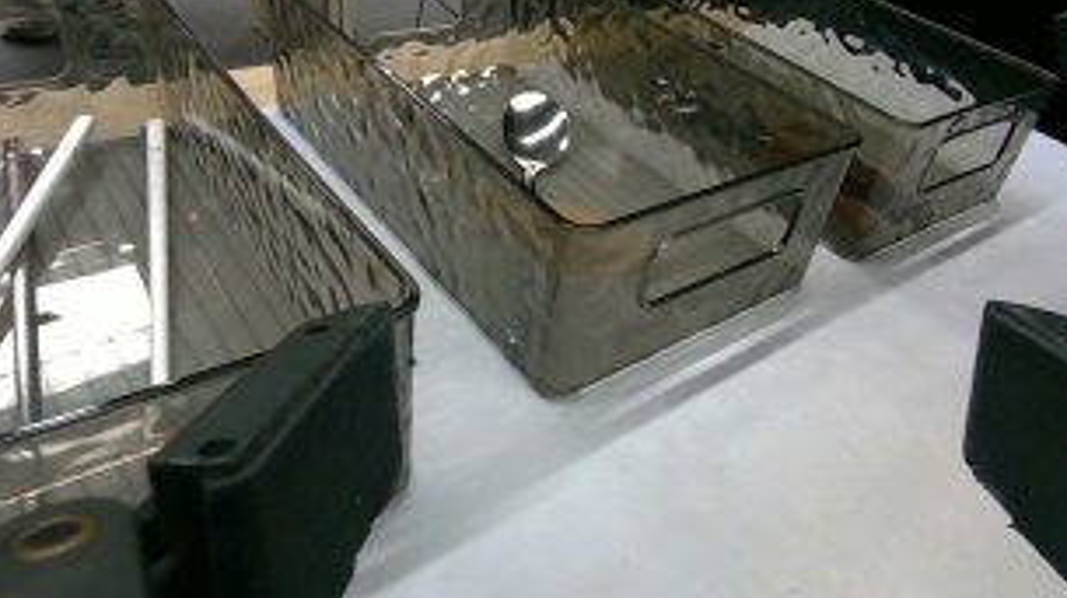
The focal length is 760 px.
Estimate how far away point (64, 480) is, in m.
0.15
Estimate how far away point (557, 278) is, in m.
0.24
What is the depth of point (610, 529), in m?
0.24
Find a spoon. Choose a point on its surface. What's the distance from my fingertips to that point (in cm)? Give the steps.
Where the fingertips would meet: pixel (690, 341), depth ~ 11.4 cm
Spoon: pixel (536, 120), depth ~ 39.1 cm
Forward = object depth - fingertip depth = 39.1 - 11.4 = 27.7 cm
Right of the fingertips ~ -5.5 cm
Down from the fingertips ~ -9.6 cm
Straight-line distance = sqrt(forward**2 + right**2 + down**2) = sqrt(27.7**2 + (-5.5)**2 + (-9.6)**2) = 29.8 cm
